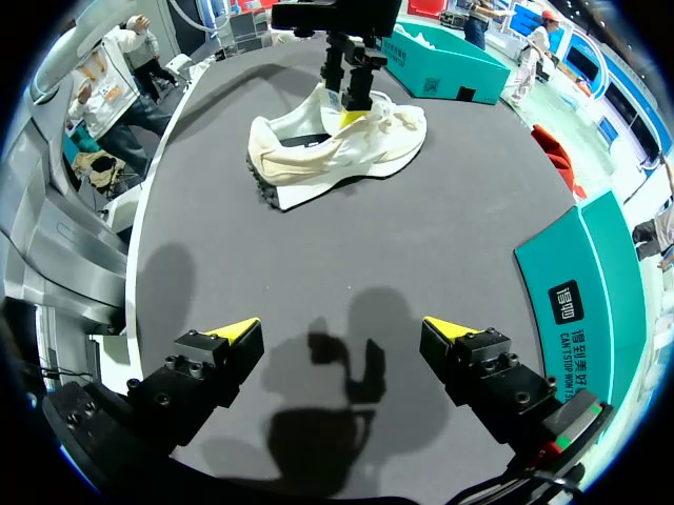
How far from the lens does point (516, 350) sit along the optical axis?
21.4 centimetres

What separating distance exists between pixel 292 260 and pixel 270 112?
34.0cm

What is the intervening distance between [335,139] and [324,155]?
0.076 feet

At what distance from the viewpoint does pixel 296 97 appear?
1.391 feet

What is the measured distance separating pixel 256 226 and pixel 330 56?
0.834 ft

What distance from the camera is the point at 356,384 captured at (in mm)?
213

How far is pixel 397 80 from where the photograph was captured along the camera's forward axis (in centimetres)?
46.7

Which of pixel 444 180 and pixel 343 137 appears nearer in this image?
pixel 343 137

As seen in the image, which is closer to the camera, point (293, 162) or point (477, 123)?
point (293, 162)

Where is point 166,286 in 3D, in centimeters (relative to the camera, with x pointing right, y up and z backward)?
(-26.2, -6.6, -25.4)

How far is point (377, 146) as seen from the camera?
27.9 centimetres

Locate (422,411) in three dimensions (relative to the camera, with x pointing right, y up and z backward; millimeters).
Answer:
(95, -201, -195)

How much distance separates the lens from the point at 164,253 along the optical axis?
0.276 m

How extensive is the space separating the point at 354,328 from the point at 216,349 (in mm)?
195

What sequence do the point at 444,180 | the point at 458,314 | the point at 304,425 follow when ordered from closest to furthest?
1. the point at 304,425
2. the point at 458,314
3. the point at 444,180

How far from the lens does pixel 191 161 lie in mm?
354

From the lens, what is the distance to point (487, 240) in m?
0.282

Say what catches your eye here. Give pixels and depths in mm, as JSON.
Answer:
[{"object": "shoe", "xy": [337, 153], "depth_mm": 258}]
